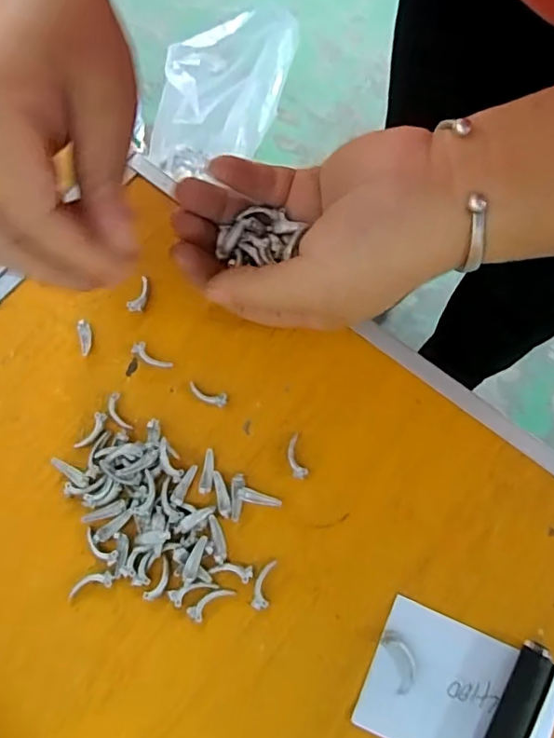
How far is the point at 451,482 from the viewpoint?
0.795 ft

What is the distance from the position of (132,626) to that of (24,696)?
0.05m

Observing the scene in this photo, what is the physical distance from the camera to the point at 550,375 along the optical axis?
0.98 metres

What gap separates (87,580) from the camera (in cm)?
23.6

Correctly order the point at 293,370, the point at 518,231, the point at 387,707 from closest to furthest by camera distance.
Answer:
the point at 518,231
the point at 387,707
the point at 293,370

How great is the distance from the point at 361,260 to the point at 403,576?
0.14 m

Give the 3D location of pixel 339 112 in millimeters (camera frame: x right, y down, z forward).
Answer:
(130, -536, 1126)

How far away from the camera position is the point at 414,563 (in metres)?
0.23

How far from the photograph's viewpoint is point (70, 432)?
0.849ft

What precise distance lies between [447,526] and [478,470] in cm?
2.9

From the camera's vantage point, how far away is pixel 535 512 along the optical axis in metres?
0.24

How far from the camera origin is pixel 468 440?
0.25 m

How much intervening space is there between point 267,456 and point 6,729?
0.15 metres

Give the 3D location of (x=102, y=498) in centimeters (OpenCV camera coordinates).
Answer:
(-7.8, 5.8, 24.4)

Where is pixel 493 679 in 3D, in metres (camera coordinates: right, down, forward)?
(0.087, 0.125, 0.217)

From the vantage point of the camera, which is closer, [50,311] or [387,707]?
[387,707]

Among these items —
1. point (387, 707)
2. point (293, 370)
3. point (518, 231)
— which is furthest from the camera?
point (293, 370)

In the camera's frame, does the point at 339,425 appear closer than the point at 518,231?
No

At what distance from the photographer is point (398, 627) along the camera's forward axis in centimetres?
22.6

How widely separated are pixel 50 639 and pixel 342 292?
0.19 meters

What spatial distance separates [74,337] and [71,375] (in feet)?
0.06

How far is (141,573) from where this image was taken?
9.25 inches

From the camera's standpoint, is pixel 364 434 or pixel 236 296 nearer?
pixel 236 296
